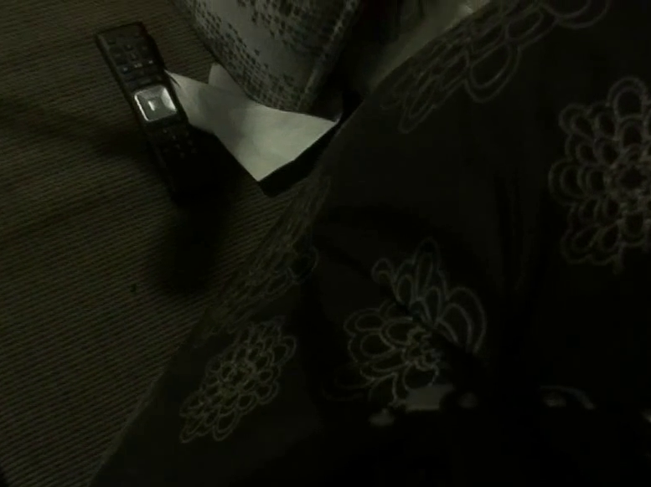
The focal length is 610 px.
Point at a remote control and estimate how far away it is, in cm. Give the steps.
Location: (125, 43)
Endpoints: (138, 119), (177, 100)
Span in pixels = sqrt((177 - 138)^2 + (119 - 100)^2) = 43 px
True span ≈ 4.4 cm
Depth = focal length * true span / span in pixels = 610 * 4.4 / 43 = 62.4 cm
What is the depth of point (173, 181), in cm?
61.9
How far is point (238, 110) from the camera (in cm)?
64.6
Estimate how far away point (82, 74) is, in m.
0.636
